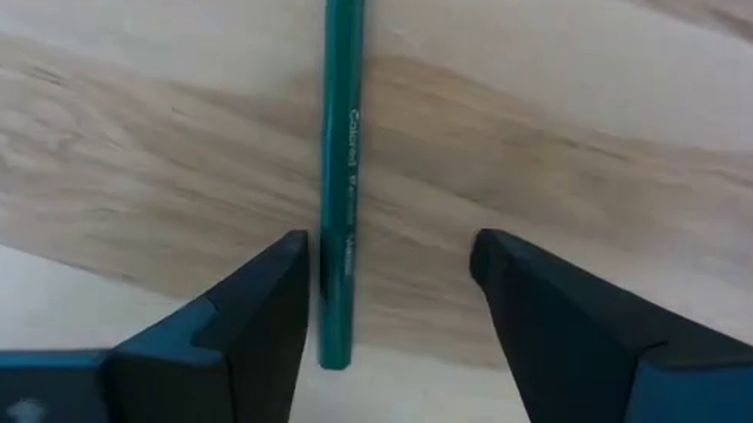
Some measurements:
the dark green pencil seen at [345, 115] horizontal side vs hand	left
